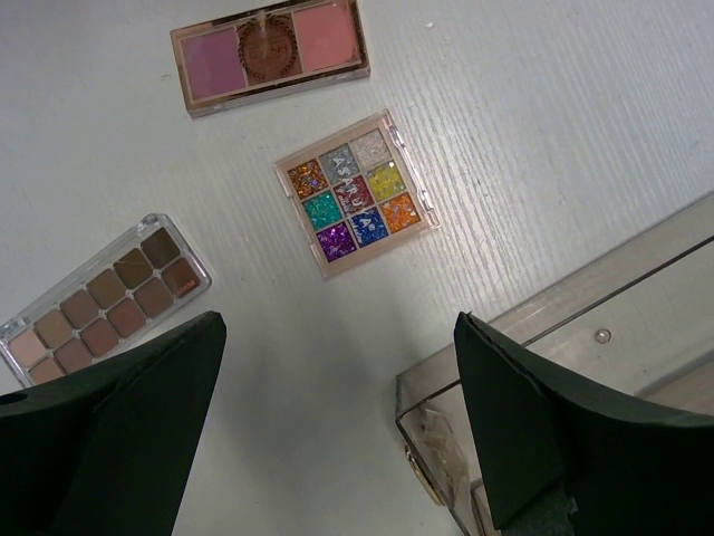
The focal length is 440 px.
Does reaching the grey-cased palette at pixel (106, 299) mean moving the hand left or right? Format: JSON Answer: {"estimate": "left"}
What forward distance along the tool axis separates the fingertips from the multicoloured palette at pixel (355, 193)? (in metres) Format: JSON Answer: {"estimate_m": 0.106}
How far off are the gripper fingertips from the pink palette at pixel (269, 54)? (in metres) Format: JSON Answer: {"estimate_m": 0.169}
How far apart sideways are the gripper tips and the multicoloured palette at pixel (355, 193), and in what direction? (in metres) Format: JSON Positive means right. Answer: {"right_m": 0.004}
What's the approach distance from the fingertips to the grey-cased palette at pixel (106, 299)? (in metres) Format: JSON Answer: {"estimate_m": 0.067}
